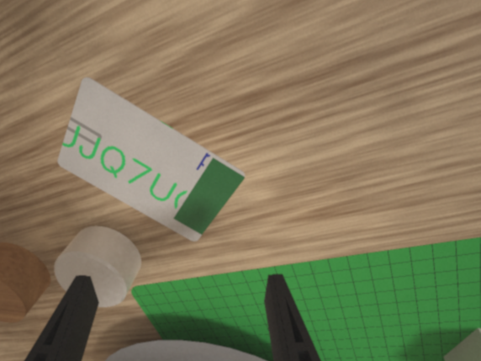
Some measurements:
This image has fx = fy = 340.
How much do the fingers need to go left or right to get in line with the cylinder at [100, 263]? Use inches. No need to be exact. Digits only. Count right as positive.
-2

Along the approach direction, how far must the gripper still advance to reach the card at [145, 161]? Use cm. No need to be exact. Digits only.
7

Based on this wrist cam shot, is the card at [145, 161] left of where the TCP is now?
Yes.

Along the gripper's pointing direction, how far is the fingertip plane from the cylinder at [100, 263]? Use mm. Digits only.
44

